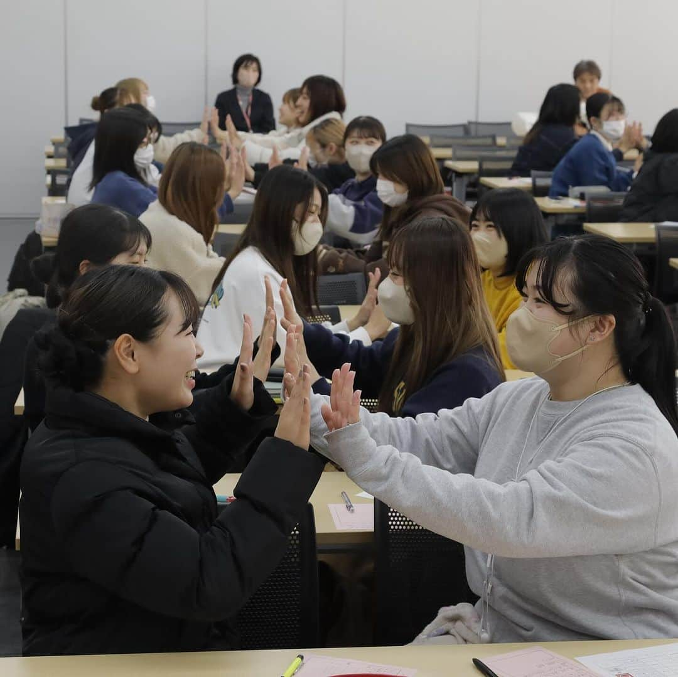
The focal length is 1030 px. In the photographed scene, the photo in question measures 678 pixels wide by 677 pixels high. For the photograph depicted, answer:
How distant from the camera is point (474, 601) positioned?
219cm

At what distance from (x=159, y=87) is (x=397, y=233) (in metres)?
9.05

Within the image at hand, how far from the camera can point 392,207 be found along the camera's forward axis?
4758 mm

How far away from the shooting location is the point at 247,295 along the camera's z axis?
3254 millimetres

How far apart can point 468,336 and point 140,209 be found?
2.78 meters

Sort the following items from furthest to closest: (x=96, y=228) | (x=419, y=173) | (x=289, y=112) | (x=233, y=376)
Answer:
(x=289, y=112) > (x=419, y=173) > (x=96, y=228) > (x=233, y=376)

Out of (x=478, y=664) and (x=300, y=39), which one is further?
(x=300, y=39)

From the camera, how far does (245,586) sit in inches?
59.4

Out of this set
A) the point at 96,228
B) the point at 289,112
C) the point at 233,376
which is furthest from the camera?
the point at 289,112

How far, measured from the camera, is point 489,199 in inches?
141

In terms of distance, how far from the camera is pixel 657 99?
11.9 metres

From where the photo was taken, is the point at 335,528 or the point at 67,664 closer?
the point at 67,664

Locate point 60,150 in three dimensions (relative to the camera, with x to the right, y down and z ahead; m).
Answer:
(-2.50, -1.69, 9.27)

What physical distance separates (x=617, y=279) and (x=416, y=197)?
2863mm

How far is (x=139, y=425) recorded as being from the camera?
5.18 ft

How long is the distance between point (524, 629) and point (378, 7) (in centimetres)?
1029

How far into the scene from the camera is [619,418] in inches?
66.7

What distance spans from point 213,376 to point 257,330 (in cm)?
53

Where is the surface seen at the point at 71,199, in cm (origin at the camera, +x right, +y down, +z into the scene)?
(-144, -75, 557)

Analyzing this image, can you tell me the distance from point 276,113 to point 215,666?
33.8ft

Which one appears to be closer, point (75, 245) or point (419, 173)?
point (75, 245)

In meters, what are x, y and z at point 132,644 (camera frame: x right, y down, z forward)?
(-0.32, 0.47, 1.59)

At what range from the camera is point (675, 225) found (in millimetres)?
5676
